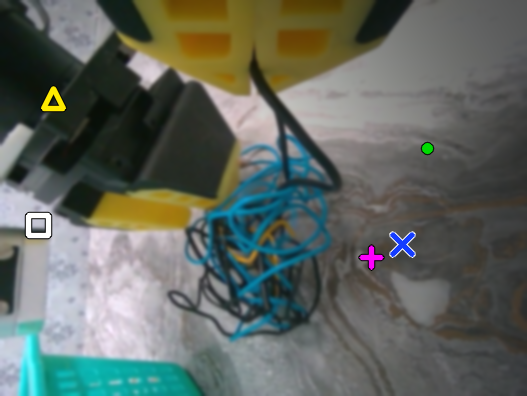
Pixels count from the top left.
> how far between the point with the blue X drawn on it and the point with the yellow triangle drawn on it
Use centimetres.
About 14.9 cm
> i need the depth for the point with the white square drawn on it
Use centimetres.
About 59.0 cm
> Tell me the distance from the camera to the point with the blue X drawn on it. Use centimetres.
About 12.5 cm
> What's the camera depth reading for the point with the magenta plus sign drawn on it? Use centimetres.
About 13.5 cm
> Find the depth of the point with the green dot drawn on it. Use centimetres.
About 12.0 cm
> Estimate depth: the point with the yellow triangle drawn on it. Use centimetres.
About 12.7 cm
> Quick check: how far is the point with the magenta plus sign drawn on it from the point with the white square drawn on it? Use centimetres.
About 64.2 cm
